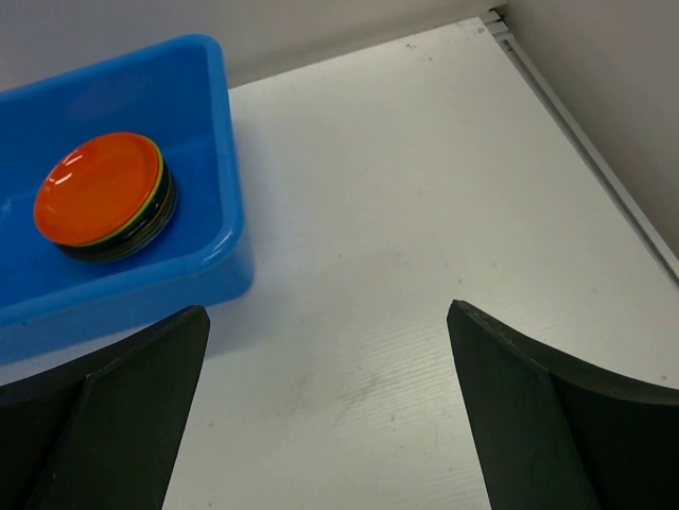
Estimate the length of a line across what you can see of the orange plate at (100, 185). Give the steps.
Real span ≈ 15.2 cm
Opposite edges: (41, 233), (153, 143)
Span in the image = √((153 - 41)² + (233 - 143)²) = 144 px
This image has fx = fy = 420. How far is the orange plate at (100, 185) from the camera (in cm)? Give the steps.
Depth = focal length · real span / span in the image = 420 · 15.2 / 144 = 44.3 cm
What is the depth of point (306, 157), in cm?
51.4
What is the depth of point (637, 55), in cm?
41.4
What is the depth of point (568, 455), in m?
0.071
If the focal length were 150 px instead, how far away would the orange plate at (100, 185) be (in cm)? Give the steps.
Depth = focal length · real span / span in the image = 150 · 15.2 / 144 = 15.8 cm
